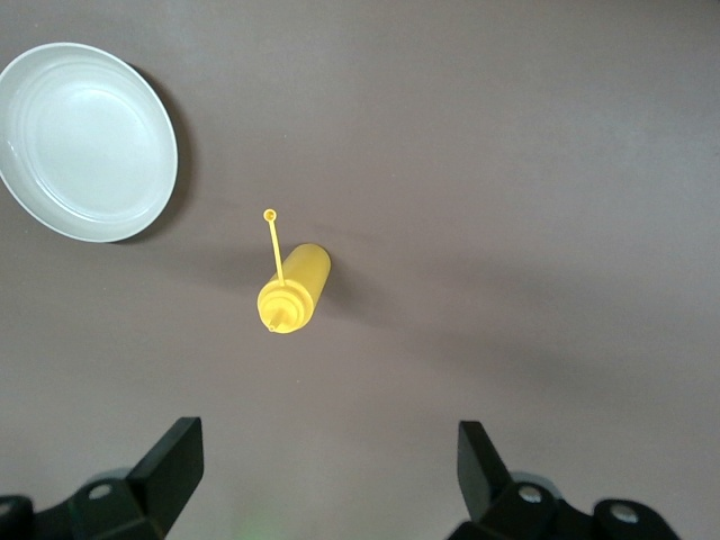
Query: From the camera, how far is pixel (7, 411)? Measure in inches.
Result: 22.5 inches
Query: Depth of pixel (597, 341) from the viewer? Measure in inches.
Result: 20.2 inches
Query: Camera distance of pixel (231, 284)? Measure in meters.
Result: 0.511 meters
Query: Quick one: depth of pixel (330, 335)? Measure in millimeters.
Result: 524 millimeters
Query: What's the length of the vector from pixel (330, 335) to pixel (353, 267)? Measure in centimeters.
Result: 9.1 centimeters
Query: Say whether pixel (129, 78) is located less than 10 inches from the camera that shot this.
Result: no
